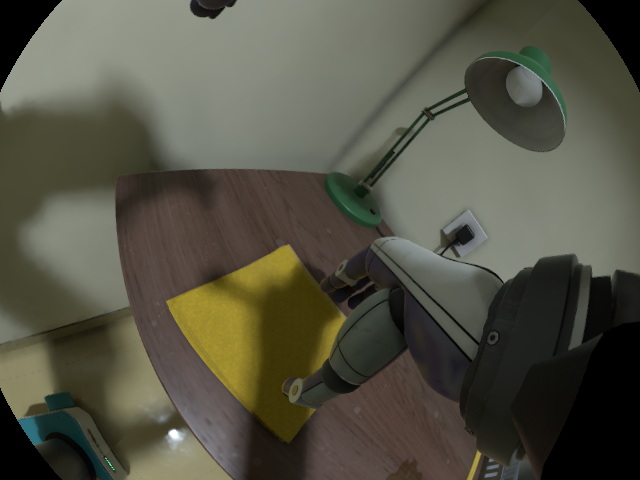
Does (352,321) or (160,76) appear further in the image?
(160,76)

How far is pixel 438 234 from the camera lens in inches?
18.41

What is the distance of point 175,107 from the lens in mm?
218

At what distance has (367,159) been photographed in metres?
0.551

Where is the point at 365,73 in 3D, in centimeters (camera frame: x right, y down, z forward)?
(9.8, -35.9, 35.3)

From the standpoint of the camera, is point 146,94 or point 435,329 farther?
point 146,94

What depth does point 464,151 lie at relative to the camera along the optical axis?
0.384 metres

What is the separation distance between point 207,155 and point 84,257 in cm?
39.0

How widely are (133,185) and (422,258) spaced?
0.308 metres

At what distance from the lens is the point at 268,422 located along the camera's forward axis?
0.136 metres

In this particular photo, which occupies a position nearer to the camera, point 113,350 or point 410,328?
point 410,328

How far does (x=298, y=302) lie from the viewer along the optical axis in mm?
242

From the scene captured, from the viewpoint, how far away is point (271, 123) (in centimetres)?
36.4

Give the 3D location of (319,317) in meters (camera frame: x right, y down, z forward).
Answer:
(-0.001, 0.093, 0.244)

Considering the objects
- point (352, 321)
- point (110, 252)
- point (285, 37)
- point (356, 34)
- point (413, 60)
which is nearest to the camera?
point (352, 321)

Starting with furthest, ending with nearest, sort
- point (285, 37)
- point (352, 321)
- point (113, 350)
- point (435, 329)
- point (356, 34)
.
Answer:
1. point (113, 350)
2. point (356, 34)
3. point (285, 37)
4. point (352, 321)
5. point (435, 329)

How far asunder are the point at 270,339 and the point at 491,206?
50.5 centimetres

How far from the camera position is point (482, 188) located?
376 millimetres

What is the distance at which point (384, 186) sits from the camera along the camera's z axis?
0.537 metres

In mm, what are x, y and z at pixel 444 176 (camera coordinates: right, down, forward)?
(296, -151, 430)

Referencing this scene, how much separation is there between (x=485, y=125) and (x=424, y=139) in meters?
0.163

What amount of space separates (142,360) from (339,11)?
1.149m

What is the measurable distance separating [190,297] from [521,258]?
2.004 ft
